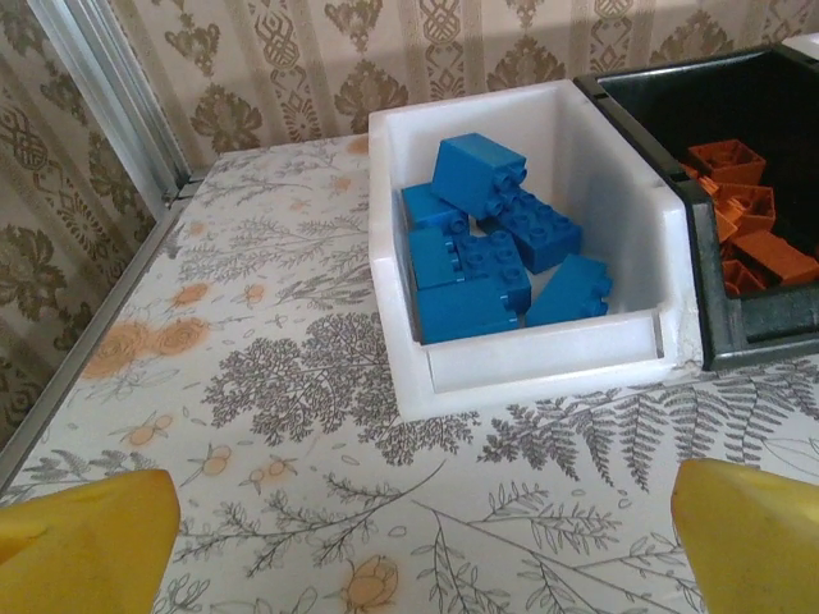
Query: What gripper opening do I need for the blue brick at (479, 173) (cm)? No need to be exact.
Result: About 5 centimeters.
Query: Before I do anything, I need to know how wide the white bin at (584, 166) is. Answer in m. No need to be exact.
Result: About 0.12 meters.
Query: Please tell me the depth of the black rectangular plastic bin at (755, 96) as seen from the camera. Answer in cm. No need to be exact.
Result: About 29 centimeters.
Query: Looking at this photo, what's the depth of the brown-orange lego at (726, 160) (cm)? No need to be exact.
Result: About 31 centimeters.
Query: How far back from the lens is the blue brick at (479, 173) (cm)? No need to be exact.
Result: About 27 centimeters.
